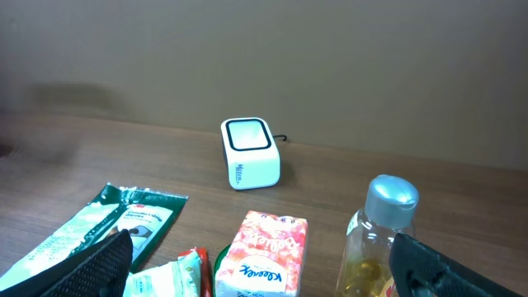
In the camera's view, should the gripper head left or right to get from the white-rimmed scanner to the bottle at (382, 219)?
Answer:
right
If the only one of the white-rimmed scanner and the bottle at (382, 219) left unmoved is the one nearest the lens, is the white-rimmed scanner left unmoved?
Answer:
no
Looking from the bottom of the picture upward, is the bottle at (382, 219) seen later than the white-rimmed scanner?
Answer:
no
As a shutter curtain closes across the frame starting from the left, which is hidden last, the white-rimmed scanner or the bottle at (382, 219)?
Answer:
the bottle
